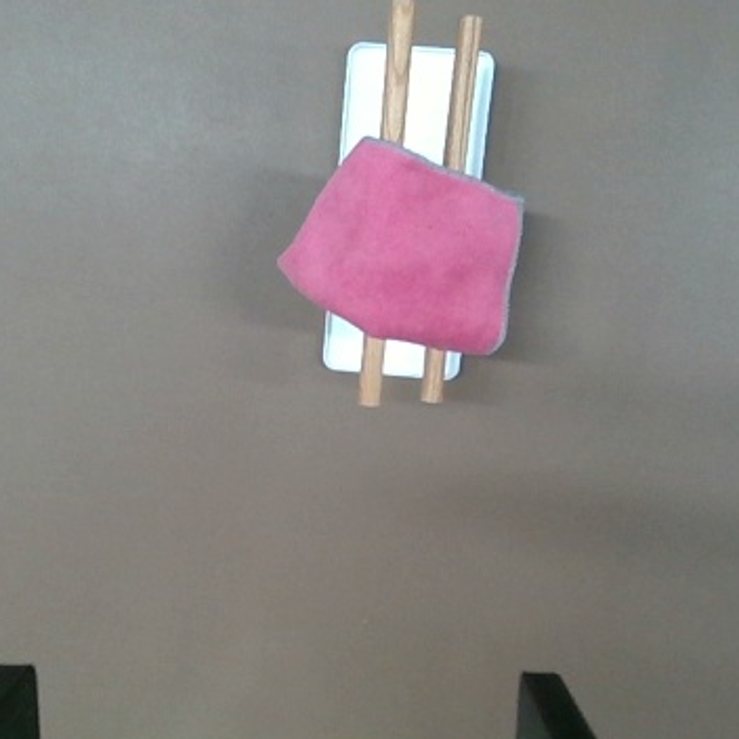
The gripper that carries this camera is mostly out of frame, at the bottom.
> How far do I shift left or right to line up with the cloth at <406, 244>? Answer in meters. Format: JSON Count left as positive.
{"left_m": -0.055}
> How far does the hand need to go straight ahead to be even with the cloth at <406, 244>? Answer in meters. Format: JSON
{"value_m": 0.343}
